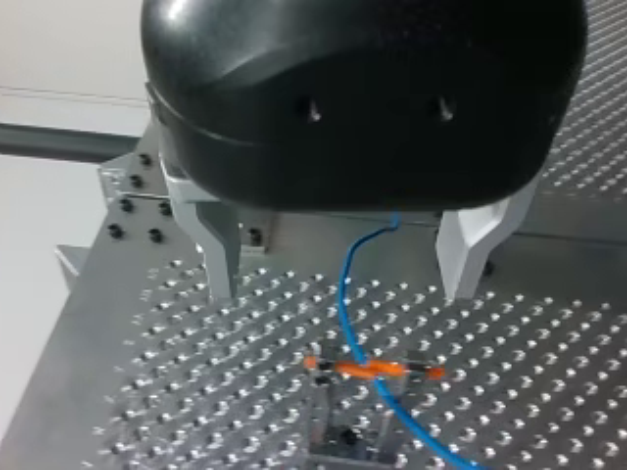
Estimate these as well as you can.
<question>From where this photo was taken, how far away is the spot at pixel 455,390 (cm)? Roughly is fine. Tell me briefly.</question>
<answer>36 centimetres.</answer>
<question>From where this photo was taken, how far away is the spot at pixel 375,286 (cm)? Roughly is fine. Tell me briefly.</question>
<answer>41 centimetres.</answer>
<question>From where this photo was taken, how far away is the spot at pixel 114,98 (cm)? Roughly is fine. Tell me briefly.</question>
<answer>177 centimetres.</answer>
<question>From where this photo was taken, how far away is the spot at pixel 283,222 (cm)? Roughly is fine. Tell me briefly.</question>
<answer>46 centimetres.</answer>
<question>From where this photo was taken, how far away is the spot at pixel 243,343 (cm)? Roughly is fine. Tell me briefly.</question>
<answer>37 centimetres.</answer>
